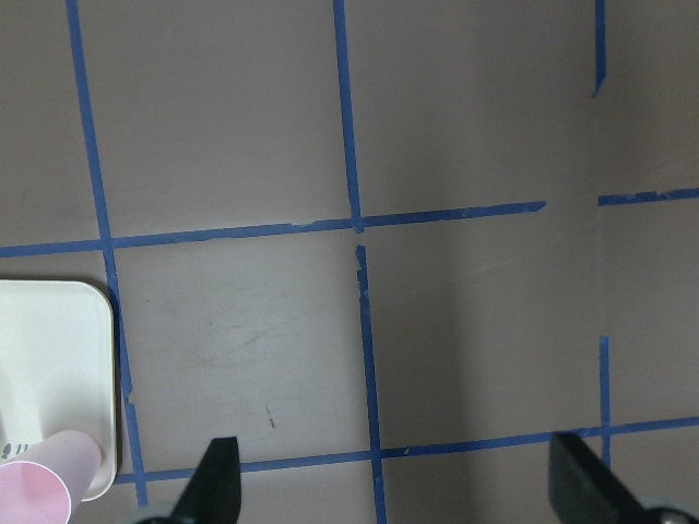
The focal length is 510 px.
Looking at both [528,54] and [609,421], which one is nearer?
[528,54]

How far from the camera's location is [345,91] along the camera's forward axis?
47.3 centimetres

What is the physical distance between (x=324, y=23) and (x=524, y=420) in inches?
17.28

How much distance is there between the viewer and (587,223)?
50.3 cm

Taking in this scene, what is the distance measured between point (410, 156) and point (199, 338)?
0.27 meters

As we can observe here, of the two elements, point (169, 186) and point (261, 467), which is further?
point (261, 467)

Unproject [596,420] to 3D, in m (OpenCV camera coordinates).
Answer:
(0.251, 0.167, 0.535)

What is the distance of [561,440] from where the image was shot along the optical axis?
0.13 m

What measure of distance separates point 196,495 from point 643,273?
516 millimetres

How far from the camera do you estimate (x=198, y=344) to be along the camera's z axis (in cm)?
50.6

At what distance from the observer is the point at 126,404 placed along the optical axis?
511 millimetres

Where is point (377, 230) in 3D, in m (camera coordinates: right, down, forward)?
(0.019, -0.030, 0.495)

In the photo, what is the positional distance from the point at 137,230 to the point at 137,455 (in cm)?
23.0

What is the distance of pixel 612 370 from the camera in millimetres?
528

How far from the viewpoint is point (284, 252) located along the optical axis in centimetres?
49.5

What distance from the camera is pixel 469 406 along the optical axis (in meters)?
0.53

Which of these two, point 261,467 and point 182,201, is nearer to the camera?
point 182,201

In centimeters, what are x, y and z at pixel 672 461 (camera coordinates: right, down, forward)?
(33.8, 21.5, 54.6)

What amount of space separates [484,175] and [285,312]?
235mm

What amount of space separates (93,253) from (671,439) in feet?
2.04

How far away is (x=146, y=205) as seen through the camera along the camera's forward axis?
483mm
